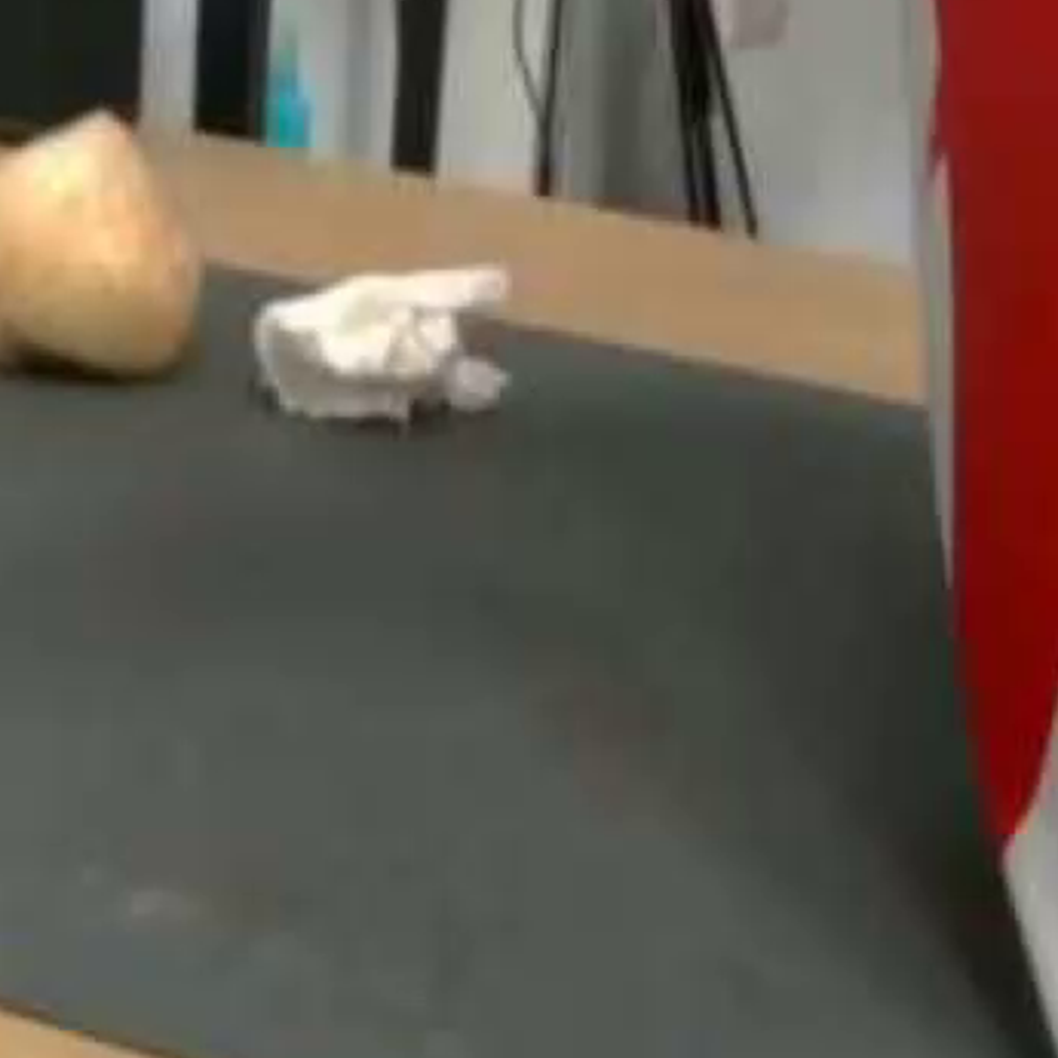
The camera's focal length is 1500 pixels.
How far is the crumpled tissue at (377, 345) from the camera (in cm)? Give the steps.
Actual size ≈ 6.9 cm
Edge pixels: (253, 345), (467, 345)
Size in pixels = 467 − 253 = 214 px
Distance = focal length × actual size ÷ size in pixels = 1500 × 6.9 ÷ 214 = 48.4 cm
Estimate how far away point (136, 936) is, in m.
0.261
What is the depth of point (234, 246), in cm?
67.8
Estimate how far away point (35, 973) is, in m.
0.250
